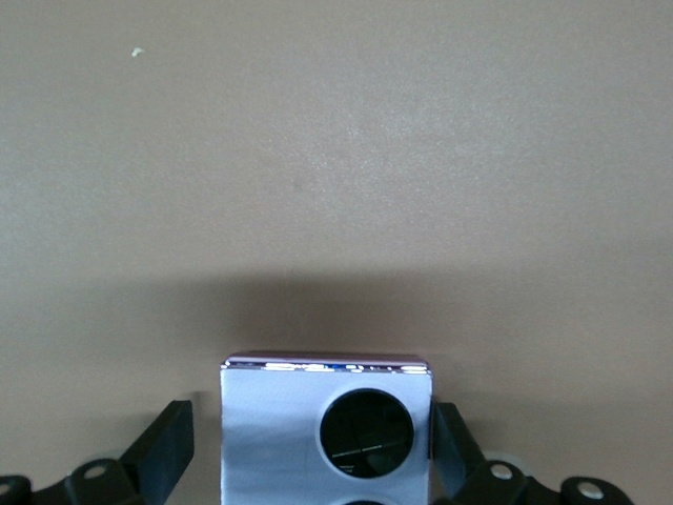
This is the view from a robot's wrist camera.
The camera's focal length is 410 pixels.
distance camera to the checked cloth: can't see any checked cloth
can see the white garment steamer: false
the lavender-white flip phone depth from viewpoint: 137 mm
